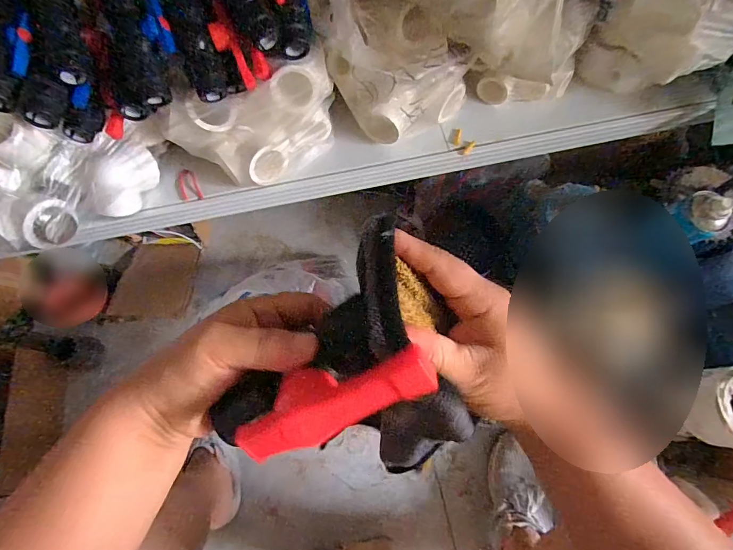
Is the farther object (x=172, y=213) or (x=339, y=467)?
(x=339, y=467)

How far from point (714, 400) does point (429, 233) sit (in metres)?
0.537

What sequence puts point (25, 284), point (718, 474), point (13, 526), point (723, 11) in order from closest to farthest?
point (13, 526)
point (723, 11)
point (718, 474)
point (25, 284)

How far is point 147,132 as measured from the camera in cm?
57.1

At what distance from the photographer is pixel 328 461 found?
2.344 ft

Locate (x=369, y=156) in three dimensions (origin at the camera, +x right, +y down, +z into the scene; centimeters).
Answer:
(0.5, -19.6, 65.3)

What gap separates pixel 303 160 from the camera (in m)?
0.623

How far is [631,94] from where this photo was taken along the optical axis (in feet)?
2.200

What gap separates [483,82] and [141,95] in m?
0.502

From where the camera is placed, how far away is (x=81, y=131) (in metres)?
0.539

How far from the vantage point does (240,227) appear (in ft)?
2.779

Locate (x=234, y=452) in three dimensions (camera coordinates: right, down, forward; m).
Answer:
(-0.223, 0.301, 0.667)

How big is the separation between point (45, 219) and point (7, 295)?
331 mm

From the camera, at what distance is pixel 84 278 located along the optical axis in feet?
2.748

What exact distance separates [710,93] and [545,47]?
1.115ft

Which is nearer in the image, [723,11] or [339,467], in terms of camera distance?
[723,11]

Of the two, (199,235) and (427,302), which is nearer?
(427,302)

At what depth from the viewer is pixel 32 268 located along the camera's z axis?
2.454 ft

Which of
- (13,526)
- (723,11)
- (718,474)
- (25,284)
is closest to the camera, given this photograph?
(13,526)

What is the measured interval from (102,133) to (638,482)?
0.685 metres

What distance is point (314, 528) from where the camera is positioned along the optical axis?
2.283 ft

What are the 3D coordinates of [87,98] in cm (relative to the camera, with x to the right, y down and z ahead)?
(-36.4, -23.0, 51.5)

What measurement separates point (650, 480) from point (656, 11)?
1.987 ft
